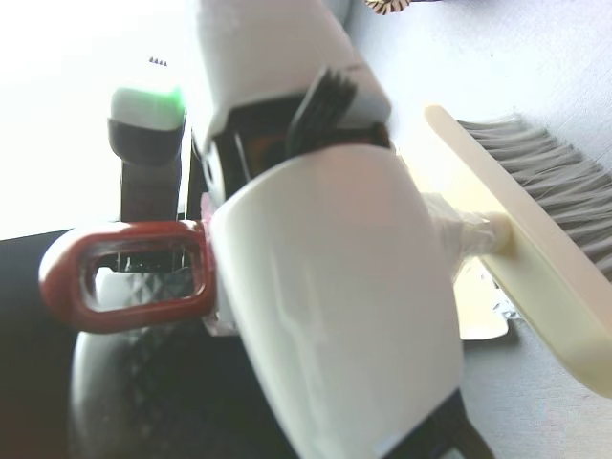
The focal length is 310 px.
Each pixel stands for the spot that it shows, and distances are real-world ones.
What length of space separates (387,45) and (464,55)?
9.3 centimetres

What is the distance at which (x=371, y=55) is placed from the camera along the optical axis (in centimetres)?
30.9

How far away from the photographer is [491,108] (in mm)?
207

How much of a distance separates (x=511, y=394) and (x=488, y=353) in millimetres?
37

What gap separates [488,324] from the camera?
0.24m

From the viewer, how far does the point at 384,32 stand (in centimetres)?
28.4

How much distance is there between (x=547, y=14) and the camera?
0.16 metres

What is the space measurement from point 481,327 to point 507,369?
4.1cm

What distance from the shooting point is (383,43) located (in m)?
0.29

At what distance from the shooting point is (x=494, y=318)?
23.5cm

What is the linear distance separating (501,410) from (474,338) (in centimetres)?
6.8

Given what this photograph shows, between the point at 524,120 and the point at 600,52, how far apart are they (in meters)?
0.05

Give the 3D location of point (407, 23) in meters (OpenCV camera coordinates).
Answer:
(0.088, -0.196, 0.259)

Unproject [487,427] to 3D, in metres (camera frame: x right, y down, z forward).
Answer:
(0.172, 0.174, 0.281)

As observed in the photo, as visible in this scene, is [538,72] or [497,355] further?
[497,355]

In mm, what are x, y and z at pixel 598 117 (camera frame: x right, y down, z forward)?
(157, -70, 154)

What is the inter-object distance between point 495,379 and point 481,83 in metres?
0.24

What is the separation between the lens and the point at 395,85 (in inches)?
11.23

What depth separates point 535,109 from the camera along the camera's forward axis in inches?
7.15
